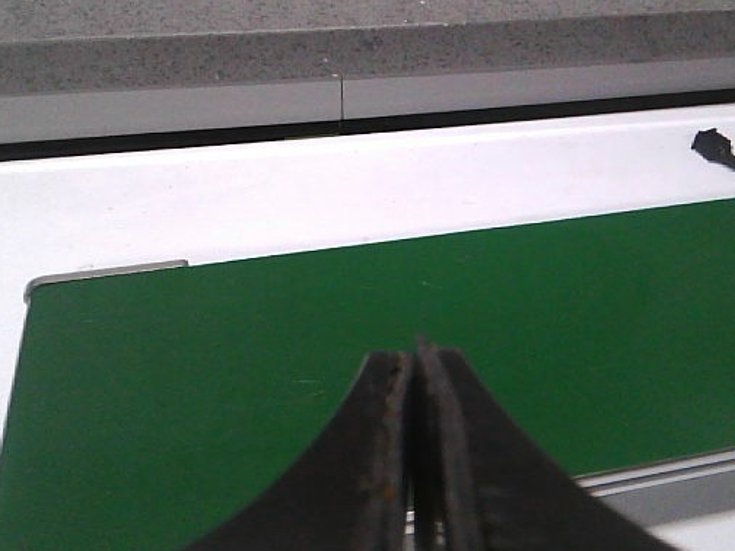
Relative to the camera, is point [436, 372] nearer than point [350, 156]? yes
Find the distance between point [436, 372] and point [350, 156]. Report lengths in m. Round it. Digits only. 0.46
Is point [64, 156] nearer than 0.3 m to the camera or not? no
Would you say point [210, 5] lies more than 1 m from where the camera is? no
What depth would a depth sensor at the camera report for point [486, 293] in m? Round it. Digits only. 0.37
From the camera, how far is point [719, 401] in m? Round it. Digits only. 0.33
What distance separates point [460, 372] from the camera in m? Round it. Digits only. 0.11
